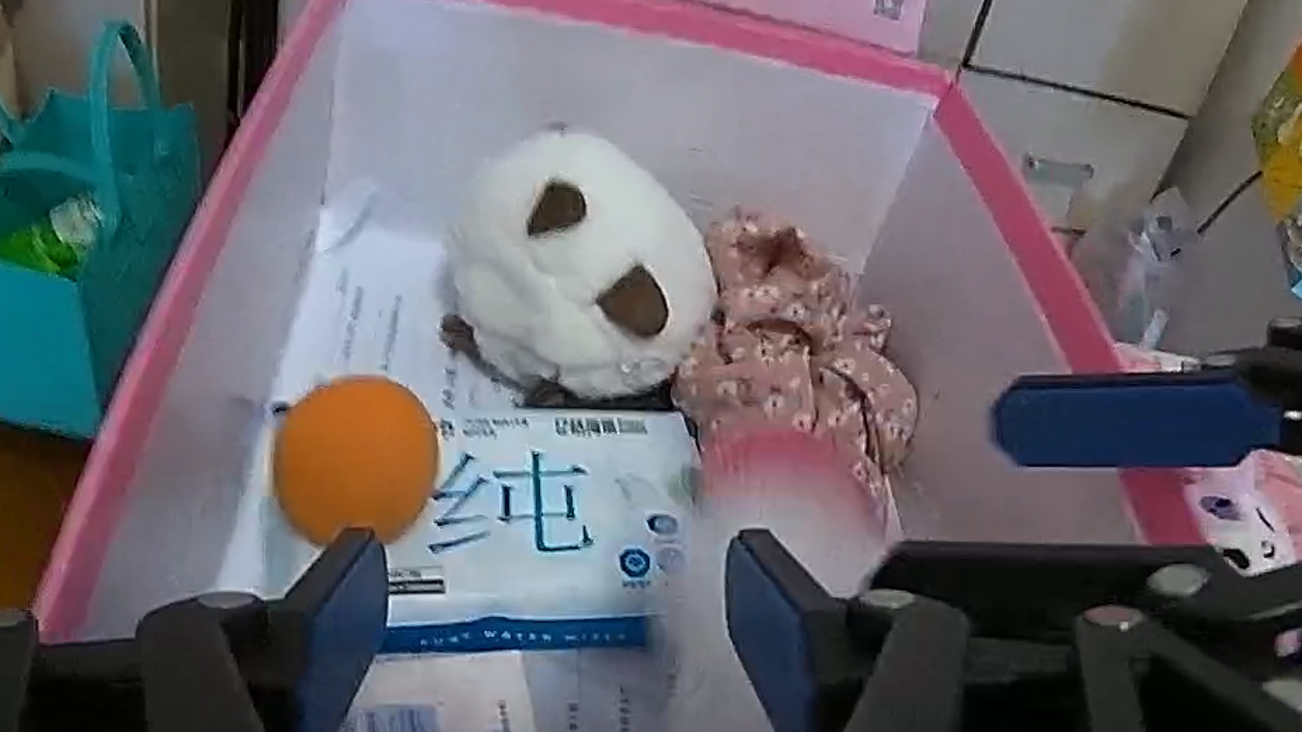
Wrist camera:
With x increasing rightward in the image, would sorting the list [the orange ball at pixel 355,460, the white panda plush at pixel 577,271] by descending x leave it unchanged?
No.

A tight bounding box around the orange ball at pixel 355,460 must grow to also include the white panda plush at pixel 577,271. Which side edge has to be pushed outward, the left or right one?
Right.

